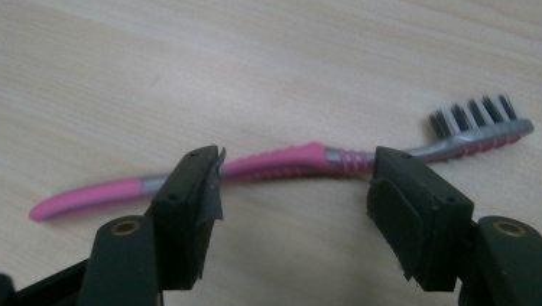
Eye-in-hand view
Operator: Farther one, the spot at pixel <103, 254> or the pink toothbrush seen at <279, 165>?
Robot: The pink toothbrush seen at <279, 165>
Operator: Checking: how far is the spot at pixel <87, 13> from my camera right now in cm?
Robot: 14.3 cm
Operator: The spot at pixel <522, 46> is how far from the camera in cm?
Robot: 11.8 cm
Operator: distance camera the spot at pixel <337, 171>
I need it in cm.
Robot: 11.7 cm
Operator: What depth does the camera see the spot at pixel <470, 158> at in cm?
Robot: 11.3 cm
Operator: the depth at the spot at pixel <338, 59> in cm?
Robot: 12.6 cm
